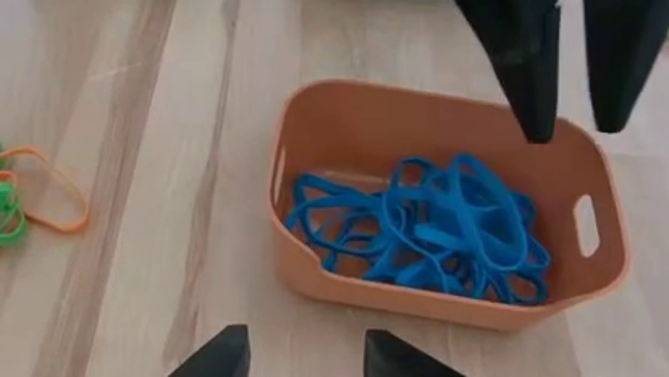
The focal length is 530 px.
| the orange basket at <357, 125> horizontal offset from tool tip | right 41mm |
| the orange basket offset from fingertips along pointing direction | 188mm |
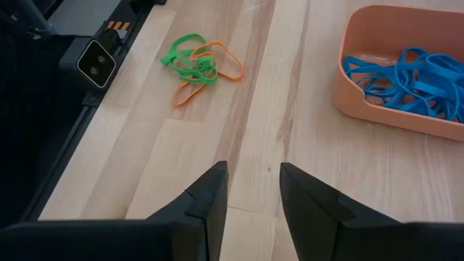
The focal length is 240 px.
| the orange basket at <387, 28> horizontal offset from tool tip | right 145mm |
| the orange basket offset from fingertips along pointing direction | 160mm |
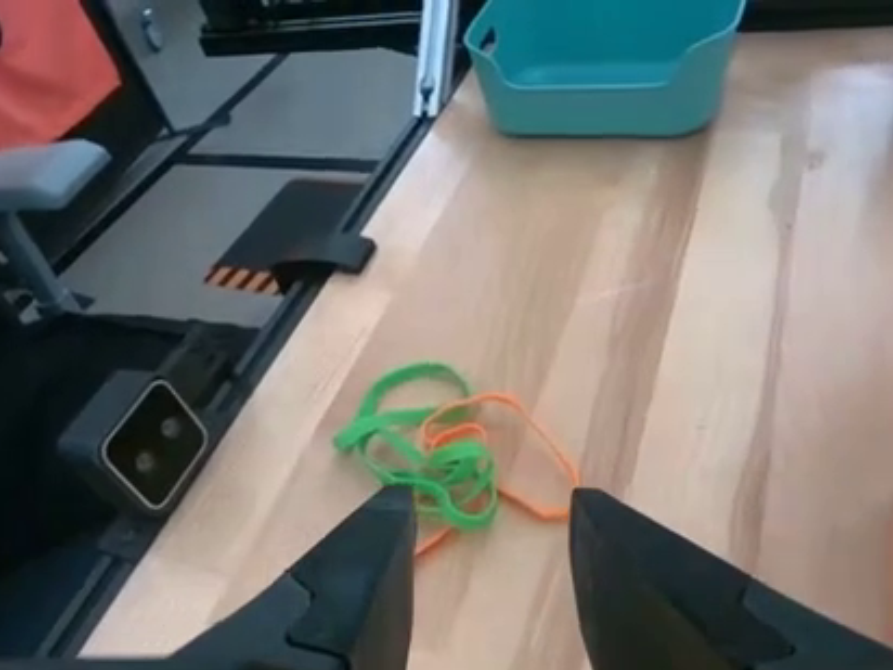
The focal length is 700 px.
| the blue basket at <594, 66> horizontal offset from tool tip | right 99mm |
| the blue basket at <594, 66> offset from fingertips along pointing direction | 426mm |
